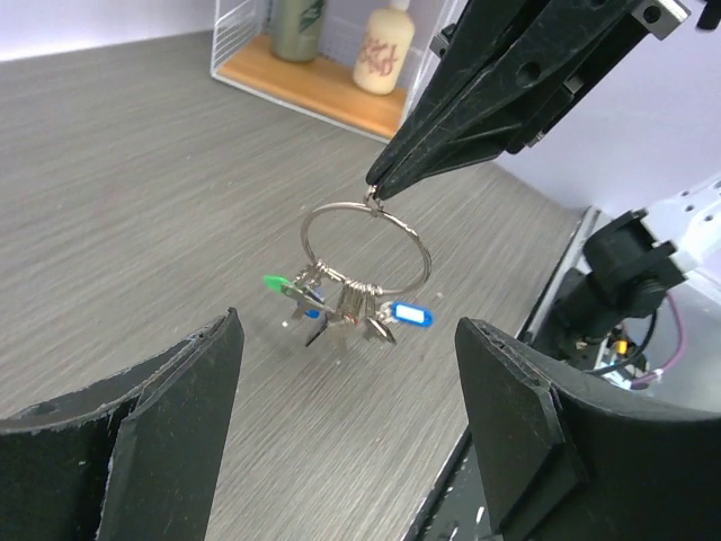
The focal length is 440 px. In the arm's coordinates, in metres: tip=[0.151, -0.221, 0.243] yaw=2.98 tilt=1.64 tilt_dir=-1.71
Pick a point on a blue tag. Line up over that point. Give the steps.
Blue tag: at (409, 315)
Going straight down, the gripper lands at: (263, 516)
Error right in the picture ≈ 0.124 m
Error up in the picture ≈ 0.202 m
Picture right, in the arm's axes = (cos(yaw), sin(yaw)) = (cos(2.98), sin(2.98)) = (-0.987, 0.161)
Picture up, in the arm's axes = (-sin(yaw), cos(yaw)) = (-0.161, -0.987)
Move = error right * picture right + error up * picture up = 0.124 * (-0.987, 0.161) + 0.202 * (-0.161, -0.987) = (-0.155, -0.179) m
Goal = tip + move = (0.151, -0.221) + (-0.155, -0.179) = (-0.004, -0.400) m
Distance to move = sqrt((-0.155)^2 + (-0.179)^2) = 0.237 m
Lined up before the move (within 0.02 m)? 0.237 >= 0.02, so no
